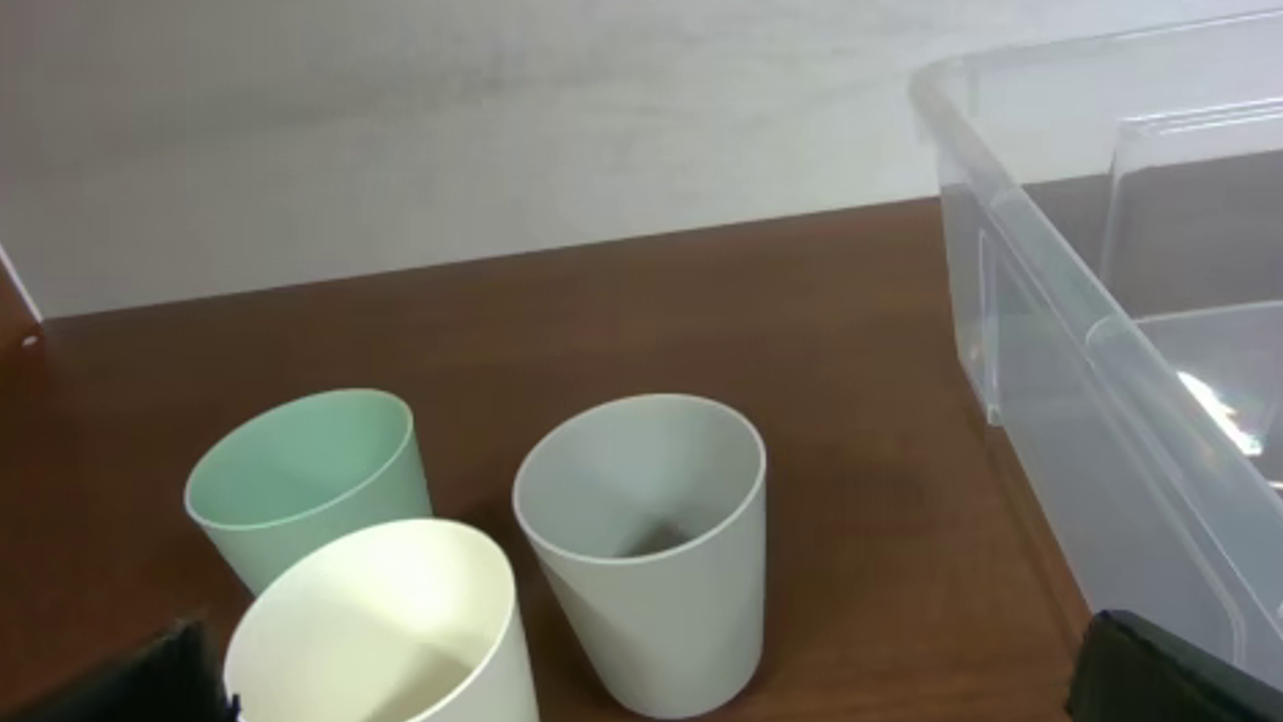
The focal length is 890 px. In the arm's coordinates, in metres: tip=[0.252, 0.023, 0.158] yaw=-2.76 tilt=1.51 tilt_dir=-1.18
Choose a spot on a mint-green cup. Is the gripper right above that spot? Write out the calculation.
Mint-green cup: at (313, 474)
Going straight down, the gripper lands: below the picture
Offset right in the picture ~ -0.154 m
Offset up in the picture ~ 0.209 m
Picture right, in the arm's axes = (cos(yaw), sin(yaw)) = (cos(-2.76), sin(-2.76)) = (-0.928, -0.372)
Picture up, in the arm's axes = (-sin(yaw), cos(yaw)) = (0.372, -0.928)
Move = offset right * picture right + offset up * picture up = -0.154 * (-0.928, -0.372) + 0.209 * (0.372, -0.928) = (0.221, -0.137) m
Target = tip + move = (0.252, 0.023) + (0.221, -0.137) = (0.473, -0.114) m
Length of the move = sqrt(0.221**2 + (-0.137)**2) = 0.260 m
Lined up (within 0.02 m)? 0.260 >= 0.02, so no
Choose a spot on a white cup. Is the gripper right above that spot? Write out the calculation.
White cup: at (641, 479)
Going straight down, the gripper lands: below the picture
Offset right in the picture ~ -0.024 m
Offset up in the picture ~ 0.181 m
Picture right, in the arm's axes = (cos(yaw), sin(yaw)) = (cos(-2.76), sin(-2.76)) = (-0.928, -0.372)
Picture up, in the arm's axes = (-sin(yaw), cos(yaw)) = (0.372, -0.928)
Move = offset right * picture right + offset up * picture up = -0.024 * (-0.928, -0.372) + 0.181 * (0.372, -0.928) = (0.090, -0.159) m
Target = tip + move = (0.252, 0.023) + (0.090, -0.159) = (0.342, -0.136) m
Length of the move = sqrt(0.090**2 + (-0.159)**2) = 0.183 m
Lined up (within 0.02 m)? 0.183 >= 0.02, so no
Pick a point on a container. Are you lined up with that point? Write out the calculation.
Container: at (1237, 184)
Going straight down, the gripper lands: below the picture
Offset right in the picture ~ 0.248 m
Offset up in the picture ~ 0.314 m
Picture right, in the arm's axes = (cos(yaw), sin(yaw)) = (cos(-2.76), sin(-2.76)) = (-0.928, -0.372)
Picture up, in the arm's axes = (-sin(yaw), cos(yaw)) = (0.372, -0.928)
Move = offset right * picture right + offset up * picture up = 0.248 * (-0.928, -0.372) + 0.314 * (0.372, -0.928) = (-0.113, -0.384) m
Target = tip + move = (0.252, 0.023) + (-0.113, -0.384) = (0.139, -0.361) m
Length of the move = sqrt((-0.113)**2 + (-0.384)**2) = 0.400 m
Lined up (within 0.02 m)? 0.400 >= 0.02, so no
